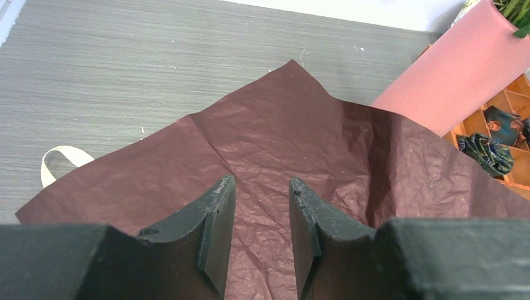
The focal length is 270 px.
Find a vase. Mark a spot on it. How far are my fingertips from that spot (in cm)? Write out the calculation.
Where the fingertips would meet: at (260, 184), depth: about 14.9 cm
Vase: at (477, 59), depth: about 30.0 cm
Ahead = object depth - fingertip depth = 30.0 - 14.9 = 15.1 cm
Right of the fingertips: about 24.2 cm
Down from the fingertips: about -12.2 cm
Distance = sqrt(ahead^2 + right^2 + down^2) = sqrt(15.1^2 + 24.2^2 + (-12.2)^2) = 31.0 cm
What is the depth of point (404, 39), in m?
0.710
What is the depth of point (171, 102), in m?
0.466
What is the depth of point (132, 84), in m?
0.468
